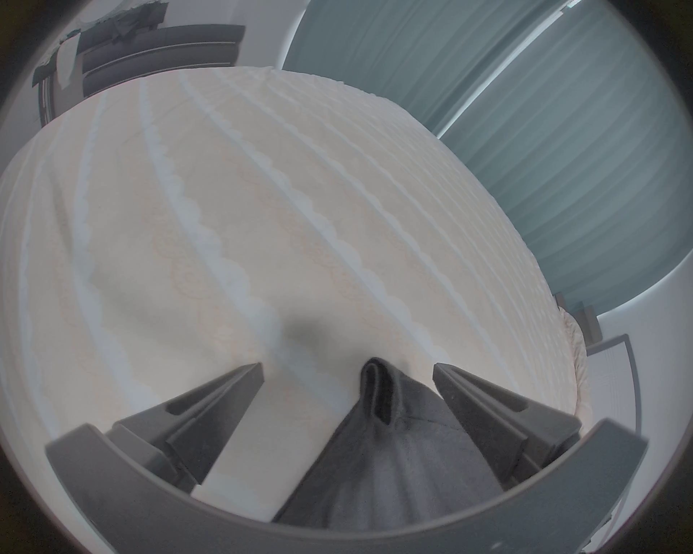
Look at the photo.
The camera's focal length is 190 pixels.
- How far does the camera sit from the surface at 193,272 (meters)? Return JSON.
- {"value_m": 0.085}
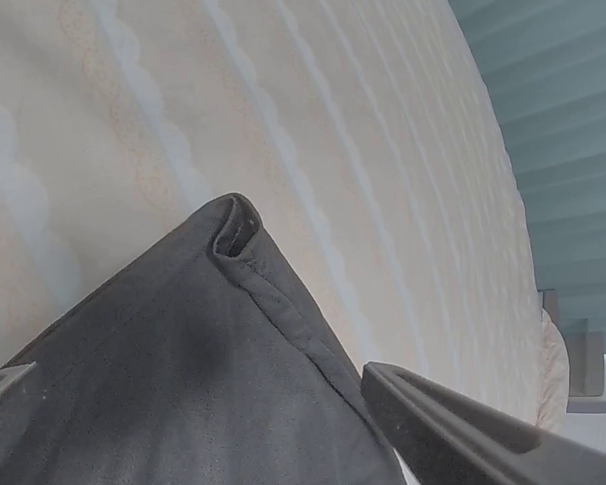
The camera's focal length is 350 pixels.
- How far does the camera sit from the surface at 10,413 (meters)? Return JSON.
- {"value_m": 0.062}
